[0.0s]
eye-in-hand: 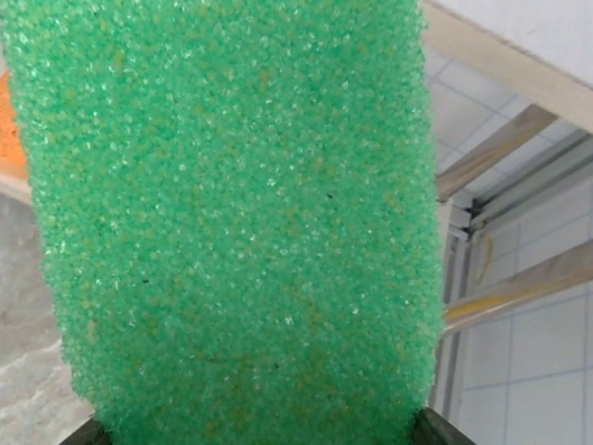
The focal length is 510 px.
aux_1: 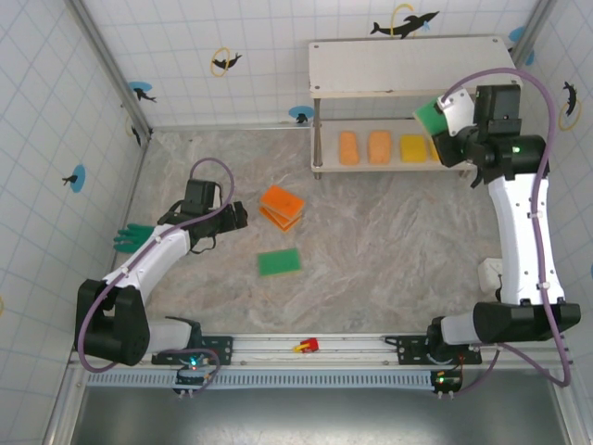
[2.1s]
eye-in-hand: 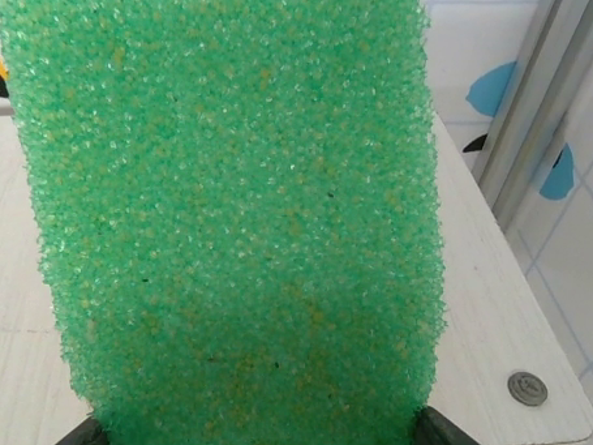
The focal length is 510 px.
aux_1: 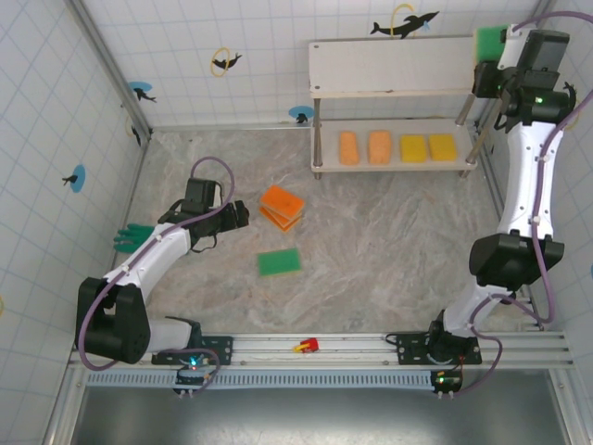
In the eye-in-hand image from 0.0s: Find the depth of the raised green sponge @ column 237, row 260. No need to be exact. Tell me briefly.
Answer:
Looks like 8 cm.
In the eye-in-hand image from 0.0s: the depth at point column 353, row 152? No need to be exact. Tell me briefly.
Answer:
It's about 8 cm away.
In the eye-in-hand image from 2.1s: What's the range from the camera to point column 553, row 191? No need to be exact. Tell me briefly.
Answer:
Close to 40 cm.
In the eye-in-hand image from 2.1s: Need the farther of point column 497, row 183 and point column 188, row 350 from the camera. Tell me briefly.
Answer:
Point column 497, row 183 sits farther back.
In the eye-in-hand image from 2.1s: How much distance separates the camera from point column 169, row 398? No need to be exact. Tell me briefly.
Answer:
Its depth is about 8 cm.
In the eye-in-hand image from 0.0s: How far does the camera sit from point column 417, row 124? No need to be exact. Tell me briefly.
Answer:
That's 9 cm.
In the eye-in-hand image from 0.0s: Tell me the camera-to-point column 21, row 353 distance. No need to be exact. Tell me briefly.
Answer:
Around 39 cm.
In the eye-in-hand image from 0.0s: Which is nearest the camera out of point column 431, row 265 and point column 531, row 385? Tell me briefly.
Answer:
It's point column 431, row 265.
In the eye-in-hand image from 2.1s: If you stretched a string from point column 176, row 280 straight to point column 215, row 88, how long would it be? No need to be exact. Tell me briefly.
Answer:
My estimate is 3 cm.
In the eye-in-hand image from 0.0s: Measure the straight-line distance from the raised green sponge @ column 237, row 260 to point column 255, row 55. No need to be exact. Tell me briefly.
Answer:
Straight line: 3 cm.
